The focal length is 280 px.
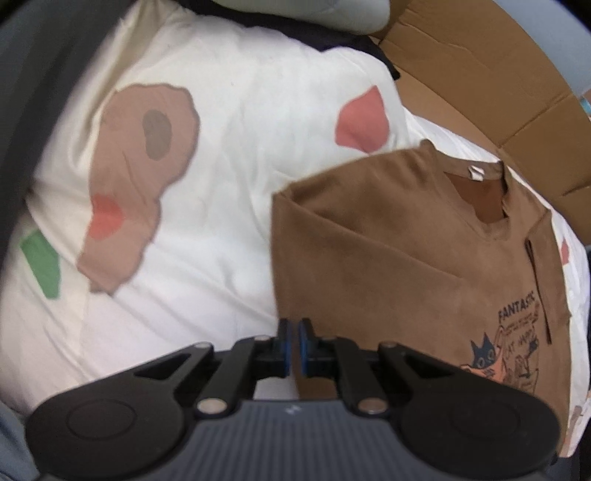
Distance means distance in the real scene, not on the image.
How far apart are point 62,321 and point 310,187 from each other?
18.4 centimetres

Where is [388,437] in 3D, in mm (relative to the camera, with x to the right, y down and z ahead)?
(20, 38, 46)

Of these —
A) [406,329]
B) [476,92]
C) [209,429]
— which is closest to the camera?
[209,429]

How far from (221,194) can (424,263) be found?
174 millimetres

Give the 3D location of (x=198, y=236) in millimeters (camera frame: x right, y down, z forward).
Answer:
(-57, -13, 158)

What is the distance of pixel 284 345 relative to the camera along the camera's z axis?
103 mm

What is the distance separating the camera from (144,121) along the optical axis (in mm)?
141

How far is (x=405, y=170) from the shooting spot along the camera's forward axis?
0.23m

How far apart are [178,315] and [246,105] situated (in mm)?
150

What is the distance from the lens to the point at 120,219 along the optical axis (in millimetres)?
140

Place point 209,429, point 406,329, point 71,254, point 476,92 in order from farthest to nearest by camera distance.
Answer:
point 476,92 > point 406,329 > point 71,254 > point 209,429

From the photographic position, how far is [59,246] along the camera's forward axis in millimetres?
116

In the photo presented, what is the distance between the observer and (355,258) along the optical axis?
0.621 ft

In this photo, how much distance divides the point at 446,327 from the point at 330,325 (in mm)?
131

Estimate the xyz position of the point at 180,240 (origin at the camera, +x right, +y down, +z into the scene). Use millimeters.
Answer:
(-67, -11, 153)

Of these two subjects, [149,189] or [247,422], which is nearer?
[247,422]

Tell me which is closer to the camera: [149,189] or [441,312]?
[149,189]

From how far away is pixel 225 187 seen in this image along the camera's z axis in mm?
171

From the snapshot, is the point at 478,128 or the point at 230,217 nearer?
the point at 230,217

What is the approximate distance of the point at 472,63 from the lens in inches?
11.04

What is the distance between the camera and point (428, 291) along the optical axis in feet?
0.71

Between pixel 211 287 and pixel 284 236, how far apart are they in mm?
56

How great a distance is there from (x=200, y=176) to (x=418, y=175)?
0.654 ft
